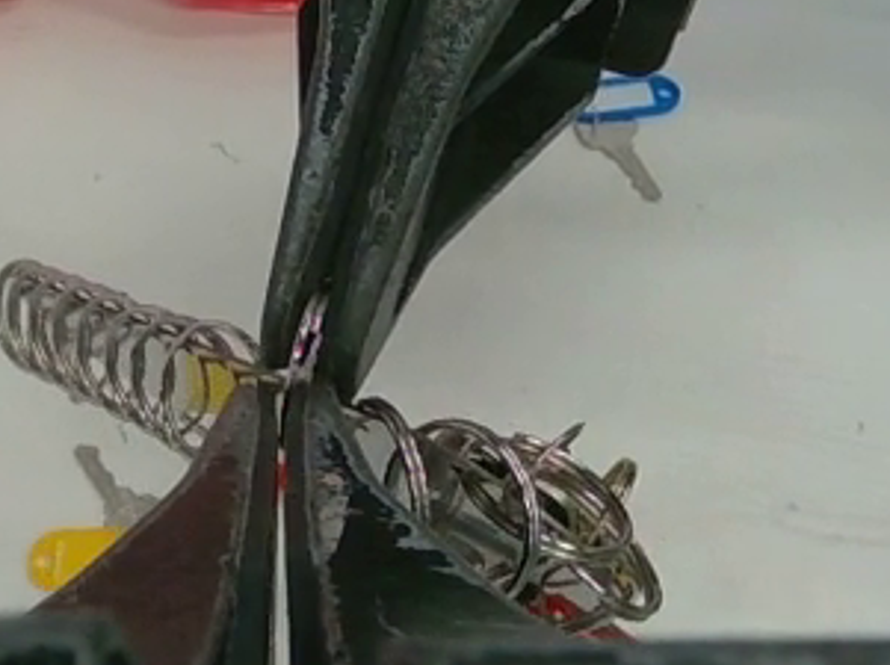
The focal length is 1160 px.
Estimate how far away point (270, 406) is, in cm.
13.5
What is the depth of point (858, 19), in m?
0.504
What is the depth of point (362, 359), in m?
0.145
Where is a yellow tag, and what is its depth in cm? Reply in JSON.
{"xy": [60, 548], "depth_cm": 41.8}
